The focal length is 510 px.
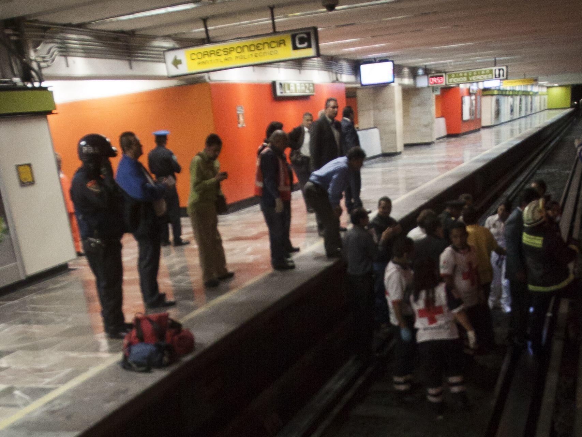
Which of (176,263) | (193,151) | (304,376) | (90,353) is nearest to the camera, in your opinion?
(90,353)

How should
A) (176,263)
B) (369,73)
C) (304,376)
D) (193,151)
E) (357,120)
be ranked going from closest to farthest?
(304,376)
(176,263)
(193,151)
(369,73)
(357,120)

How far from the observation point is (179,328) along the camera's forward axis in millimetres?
4369

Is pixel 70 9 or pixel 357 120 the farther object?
pixel 357 120

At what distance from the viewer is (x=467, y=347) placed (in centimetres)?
566

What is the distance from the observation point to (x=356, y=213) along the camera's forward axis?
5.59 m

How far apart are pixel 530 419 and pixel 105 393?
12.9 feet

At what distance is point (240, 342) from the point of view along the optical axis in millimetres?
4912

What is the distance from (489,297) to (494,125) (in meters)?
33.9

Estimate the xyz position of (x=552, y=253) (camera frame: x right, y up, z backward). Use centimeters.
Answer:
(247, -33, -475)

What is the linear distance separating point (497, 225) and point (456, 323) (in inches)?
65.7

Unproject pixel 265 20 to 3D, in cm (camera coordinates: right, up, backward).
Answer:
(-42, 327, -841)

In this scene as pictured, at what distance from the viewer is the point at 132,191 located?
4934 mm

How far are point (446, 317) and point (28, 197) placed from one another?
5707mm

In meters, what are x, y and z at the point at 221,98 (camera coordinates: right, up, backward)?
(-1.43, 2.45, -10.43)

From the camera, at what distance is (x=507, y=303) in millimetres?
6924

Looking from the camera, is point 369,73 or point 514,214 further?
point 369,73

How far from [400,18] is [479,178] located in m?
6.66

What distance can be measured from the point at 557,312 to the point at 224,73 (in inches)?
296

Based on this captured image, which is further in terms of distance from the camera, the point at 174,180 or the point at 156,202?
the point at 174,180

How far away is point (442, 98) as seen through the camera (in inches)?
1105

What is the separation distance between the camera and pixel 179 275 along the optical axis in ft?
22.6

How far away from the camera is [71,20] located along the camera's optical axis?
7185mm
